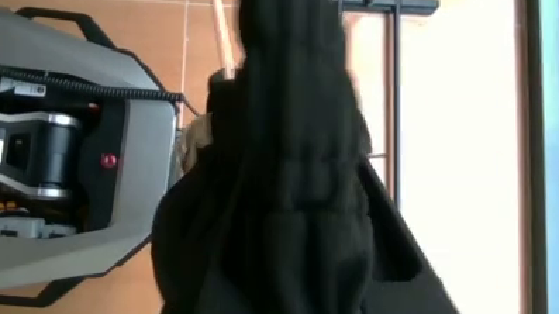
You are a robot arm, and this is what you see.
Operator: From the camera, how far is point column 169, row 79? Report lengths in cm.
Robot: 117.3 centimetres or so.
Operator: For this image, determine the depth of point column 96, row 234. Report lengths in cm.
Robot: That's 88.0 centimetres.
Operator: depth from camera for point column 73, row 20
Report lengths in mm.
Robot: Its depth is about 937 millimetres.
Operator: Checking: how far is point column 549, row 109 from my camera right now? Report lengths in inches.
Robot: 48.2 inches or so.
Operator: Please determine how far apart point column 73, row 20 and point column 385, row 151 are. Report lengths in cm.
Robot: I get 81.0 centimetres.
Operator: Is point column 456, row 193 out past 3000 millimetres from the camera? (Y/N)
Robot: N
